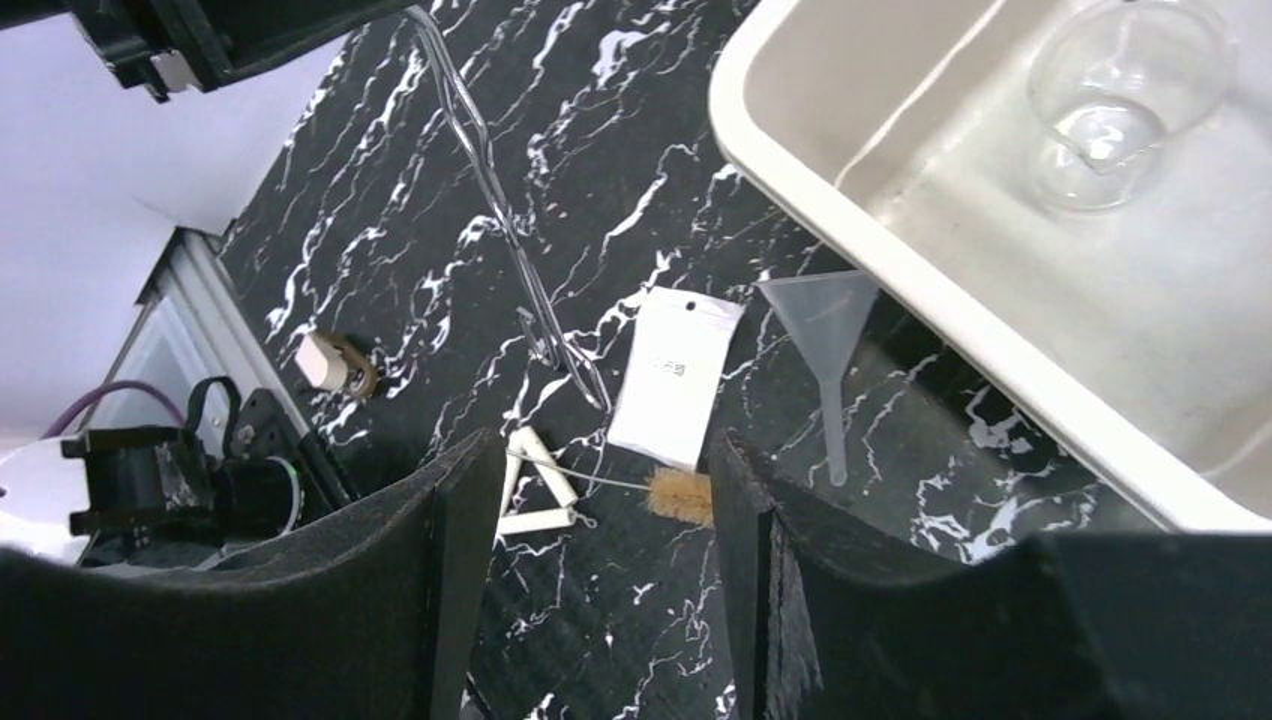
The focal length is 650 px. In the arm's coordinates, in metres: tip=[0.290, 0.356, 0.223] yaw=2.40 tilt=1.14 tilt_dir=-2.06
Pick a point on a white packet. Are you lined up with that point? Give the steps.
White packet: pixel (686, 321)
Spot straight below the gripper: (816, 472)
Error right in the image: about -0.064 m
Error up in the image: about 0.084 m
Image right, in the arm's axes = (cos(yaw), sin(yaw)) = (cos(2.40), sin(2.40)) = (-0.737, 0.675)
Image up, in the arm's axes = (-sin(yaw), cos(yaw)) = (-0.675, -0.737)
Move = error right * image right + error up * image up = -0.064 * (-0.737, 0.675) + 0.084 * (-0.675, -0.737) = (-0.010, -0.105) m
Target = tip + move = (0.290, 0.356) + (-0.010, -0.105) = (0.280, 0.251) m
Distance to move = sqrt((-0.010)^2 + (-0.105)^2) = 0.105 m
Lined up (within 0.02 m)? 0.105 >= 0.02, so no
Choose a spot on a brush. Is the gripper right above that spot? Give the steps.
Brush: pixel (677, 488)
Spot straight below the gripper: (816, 472)
Error right in the image: about -0.075 m
Error up in the image: about -0.006 m
Image right, in the arm's axes = (cos(yaw), sin(yaw)) = (cos(2.40), sin(2.40)) = (-0.737, 0.675)
Image up, in the arm's axes = (-sin(yaw), cos(yaw)) = (-0.675, -0.737)
Move = error right * image right + error up * image up = -0.075 * (-0.737, 0.675) + (-0.006) * (-0.675, -0.737) = (0.059, -0.046) m
Target = tip + move = (0.290, 0.356) + (0.059, -0.046) = (0.349, 0.310) m
Distance to move = sqrt(0.059^2 + (-0.046)^2) = 0.075 m
Lined up (within 0.02 m)? 0.075 >= 0.02, so no
